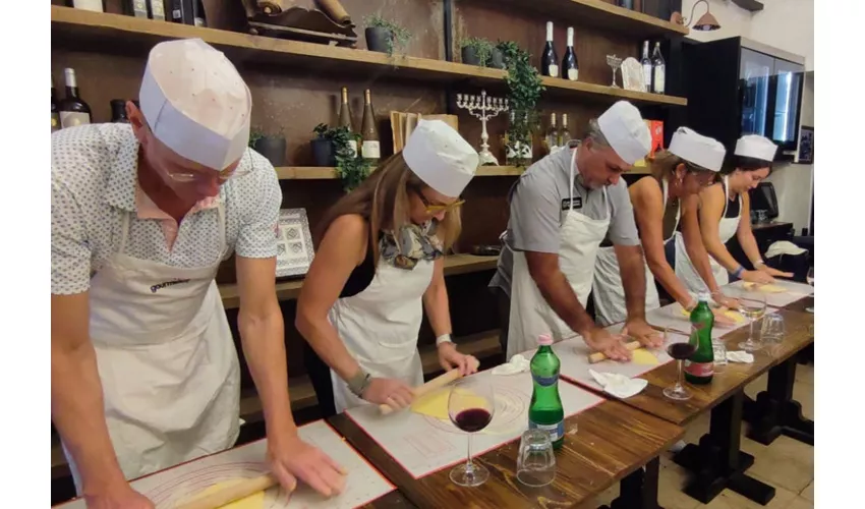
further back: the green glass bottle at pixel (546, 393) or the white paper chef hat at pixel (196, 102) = The green glass bottle
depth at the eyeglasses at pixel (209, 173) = 1.12 m
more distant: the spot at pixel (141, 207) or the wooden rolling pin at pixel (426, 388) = The wooden rolling pin at pixel (426, 388)
